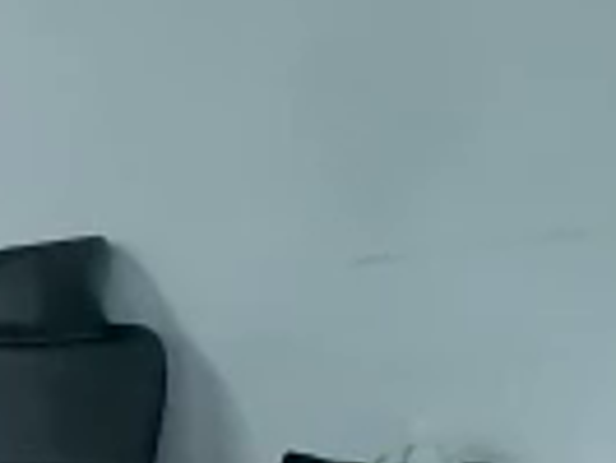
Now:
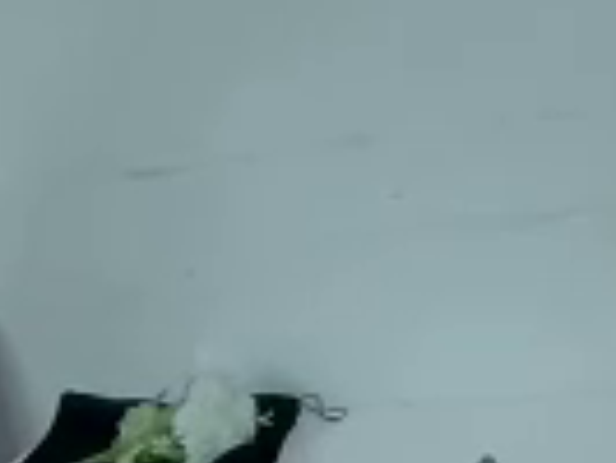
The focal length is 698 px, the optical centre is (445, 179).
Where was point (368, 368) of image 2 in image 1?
[570, 444]
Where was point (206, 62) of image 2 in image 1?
[430, 162]
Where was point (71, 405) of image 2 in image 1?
out of view
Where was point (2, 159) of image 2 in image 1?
[241, 242]
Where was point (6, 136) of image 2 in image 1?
[247, 222]
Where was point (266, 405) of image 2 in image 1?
out of view
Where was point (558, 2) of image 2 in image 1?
out of view
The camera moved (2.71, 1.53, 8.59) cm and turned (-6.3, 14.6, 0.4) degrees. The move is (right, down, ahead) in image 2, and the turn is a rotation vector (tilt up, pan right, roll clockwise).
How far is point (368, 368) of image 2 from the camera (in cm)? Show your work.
Match in image 1: (570, 444)
Lens distortion: too large to triangulate
Depth: about 79.2 cm
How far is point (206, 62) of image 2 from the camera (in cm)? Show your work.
Match in image 1: (430, 162)
Lens distortion: too large to triangulate
Depth: about 76.2 cm
